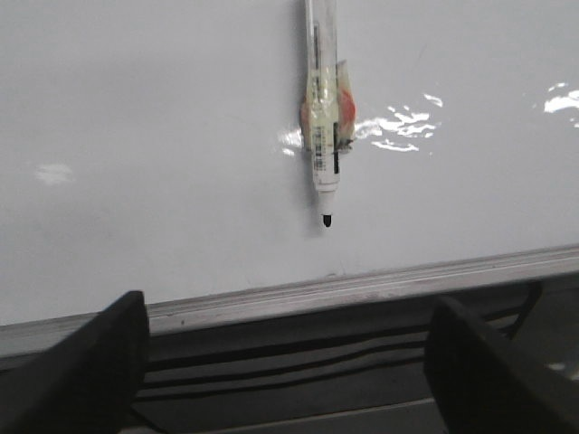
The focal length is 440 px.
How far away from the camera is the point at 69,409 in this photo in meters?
0.073

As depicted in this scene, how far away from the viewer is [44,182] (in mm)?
252

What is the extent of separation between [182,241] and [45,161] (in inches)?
3.41

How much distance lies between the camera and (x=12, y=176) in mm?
251

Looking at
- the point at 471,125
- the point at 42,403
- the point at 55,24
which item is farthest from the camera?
the point at 471,125

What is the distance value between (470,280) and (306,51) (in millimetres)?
168

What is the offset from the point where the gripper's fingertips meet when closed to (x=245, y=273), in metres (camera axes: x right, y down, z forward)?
(-0.027, 0.012, 0.154)

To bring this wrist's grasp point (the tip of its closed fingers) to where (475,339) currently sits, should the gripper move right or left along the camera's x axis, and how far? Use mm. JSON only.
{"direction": "right", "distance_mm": 38}

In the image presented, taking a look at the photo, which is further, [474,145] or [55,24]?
[474,145]

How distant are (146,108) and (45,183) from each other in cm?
7.1

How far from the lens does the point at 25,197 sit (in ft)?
0.831

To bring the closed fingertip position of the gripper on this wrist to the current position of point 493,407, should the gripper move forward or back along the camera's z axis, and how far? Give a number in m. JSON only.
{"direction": "back", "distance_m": 0.033}

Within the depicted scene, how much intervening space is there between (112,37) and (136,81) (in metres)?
0.025

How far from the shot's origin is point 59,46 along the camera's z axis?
239 mm

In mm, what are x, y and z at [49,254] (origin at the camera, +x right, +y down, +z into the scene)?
(-139, 32, 261)

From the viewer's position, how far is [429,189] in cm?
26.7

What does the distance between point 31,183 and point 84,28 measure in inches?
3.56

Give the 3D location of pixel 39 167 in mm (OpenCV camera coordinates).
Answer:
(-139, -17, 250)

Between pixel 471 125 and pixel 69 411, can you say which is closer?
pixel 69 411

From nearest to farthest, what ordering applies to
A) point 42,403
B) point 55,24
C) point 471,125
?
1. point 42,403
2. point 55,24
3. point 471,125

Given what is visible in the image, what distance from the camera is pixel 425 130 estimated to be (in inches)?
10.20

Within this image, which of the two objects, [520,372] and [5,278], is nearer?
[520,372]

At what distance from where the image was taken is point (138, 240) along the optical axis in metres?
0.263

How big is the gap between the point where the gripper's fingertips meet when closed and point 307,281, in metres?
0.158

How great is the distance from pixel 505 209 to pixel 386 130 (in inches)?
3.50

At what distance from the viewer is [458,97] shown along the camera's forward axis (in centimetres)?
25.6

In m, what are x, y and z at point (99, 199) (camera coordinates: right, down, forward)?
(-0.109, 0.000, 0.256)
